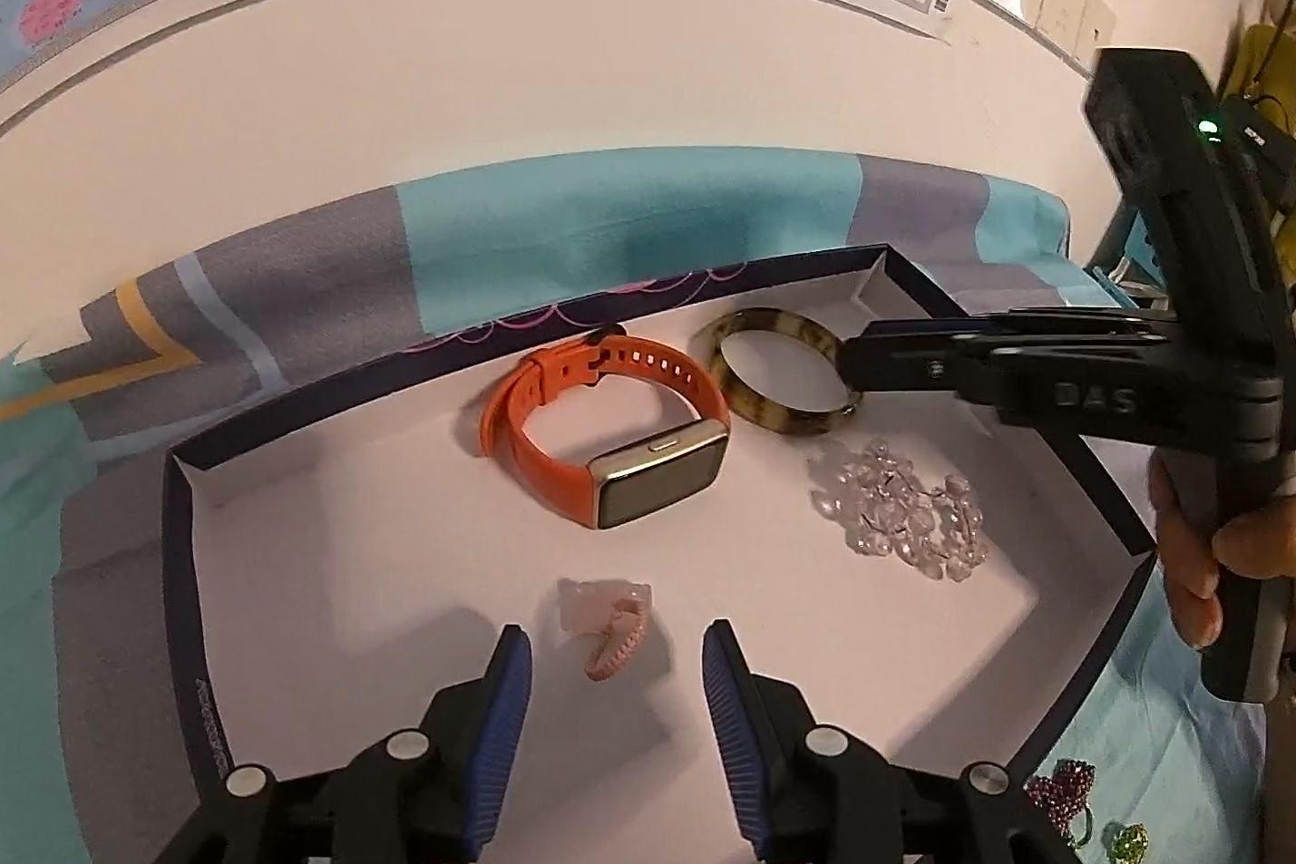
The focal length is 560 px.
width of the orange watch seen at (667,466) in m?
0.068

